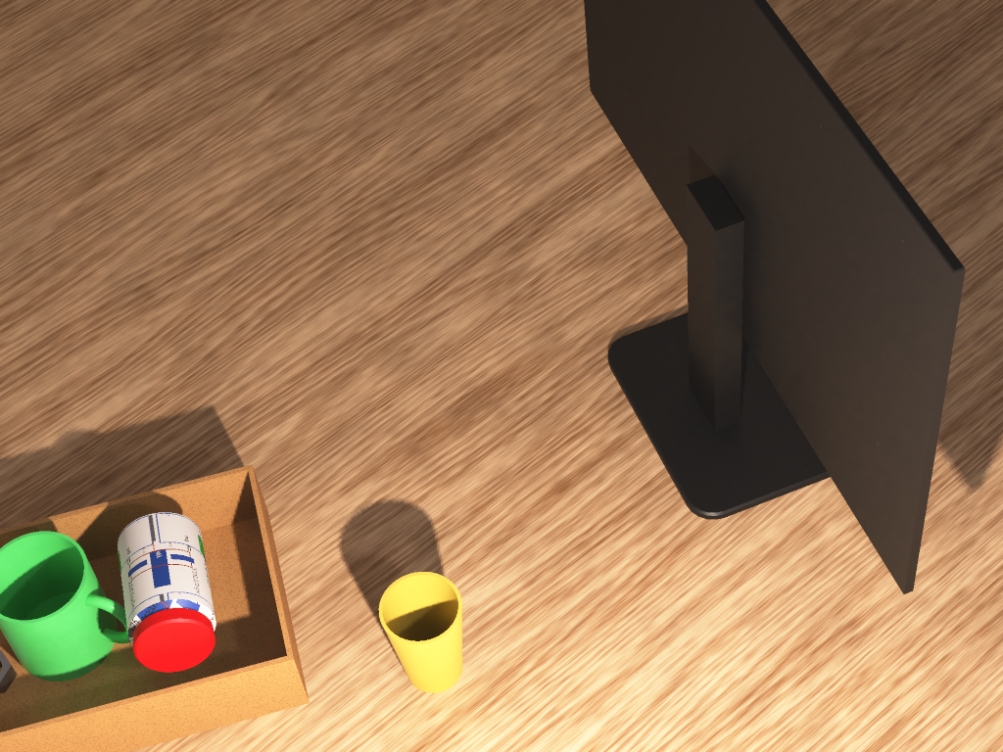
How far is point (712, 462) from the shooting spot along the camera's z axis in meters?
1.682

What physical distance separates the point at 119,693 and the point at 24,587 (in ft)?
0.416

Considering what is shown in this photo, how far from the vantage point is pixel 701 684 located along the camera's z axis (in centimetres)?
156.0

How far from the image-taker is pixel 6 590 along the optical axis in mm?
1606

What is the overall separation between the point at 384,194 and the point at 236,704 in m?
0.598

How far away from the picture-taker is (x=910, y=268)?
1.209 meters

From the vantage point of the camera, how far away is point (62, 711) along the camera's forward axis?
62.76 inches

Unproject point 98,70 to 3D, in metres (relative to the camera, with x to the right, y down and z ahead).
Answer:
(-0.443, -0.337, 2.082)

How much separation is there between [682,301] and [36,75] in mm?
782

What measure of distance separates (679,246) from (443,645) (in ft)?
1.751

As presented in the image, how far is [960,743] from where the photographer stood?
4.948 feet

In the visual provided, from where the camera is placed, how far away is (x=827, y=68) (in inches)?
78.14

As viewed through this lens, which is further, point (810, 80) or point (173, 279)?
point (173, 279)

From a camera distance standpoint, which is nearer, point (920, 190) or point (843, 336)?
point (843, 336)

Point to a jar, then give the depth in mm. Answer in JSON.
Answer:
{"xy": [167, 591], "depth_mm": 1521}

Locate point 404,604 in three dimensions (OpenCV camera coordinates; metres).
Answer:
(-0.080, 0.187, 1.550)

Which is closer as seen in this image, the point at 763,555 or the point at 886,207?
the point at 886,207

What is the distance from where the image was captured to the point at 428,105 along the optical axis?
2003 mm

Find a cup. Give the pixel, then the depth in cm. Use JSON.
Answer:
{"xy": [421, 619], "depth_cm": 157.4}
